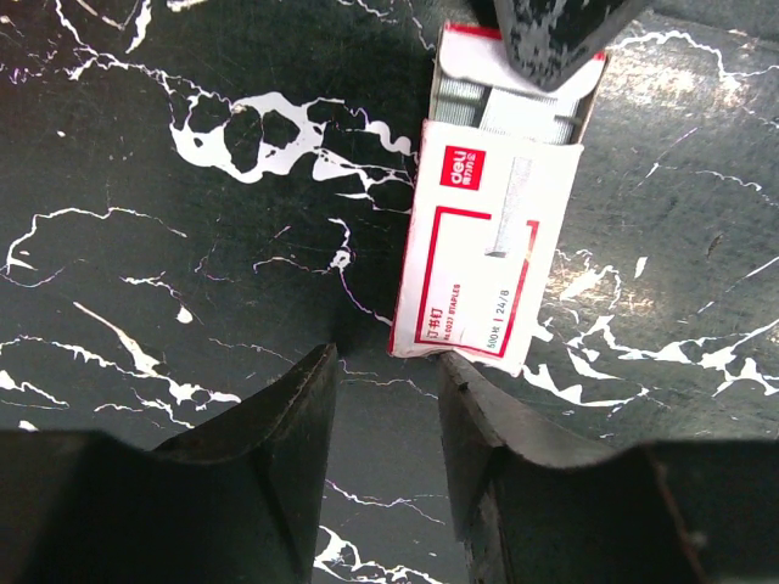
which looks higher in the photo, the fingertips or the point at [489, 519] the fingertips
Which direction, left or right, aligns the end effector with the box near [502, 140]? right
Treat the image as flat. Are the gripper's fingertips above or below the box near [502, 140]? below
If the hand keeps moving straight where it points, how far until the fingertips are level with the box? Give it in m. 0.021 metres
